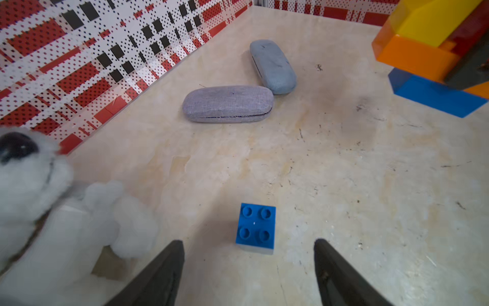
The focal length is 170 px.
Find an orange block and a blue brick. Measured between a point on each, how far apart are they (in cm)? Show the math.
Orange block: pixel (423, 53), depth ≈ 12.8 cm
Blue brick: pixel (256, 226), depth ≈ 14.4 cm
Difference in the image plane ≈ 17.8 cm
Depth difference = 14.4 − 12.8 = 1.6 cm
Straight-line distance = √(difference in the image plane² + depth difference²) = √(17.8² + 1.6²) = 17.9 cm
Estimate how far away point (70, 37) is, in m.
0.288
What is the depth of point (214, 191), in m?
0.245
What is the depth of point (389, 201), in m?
0.213
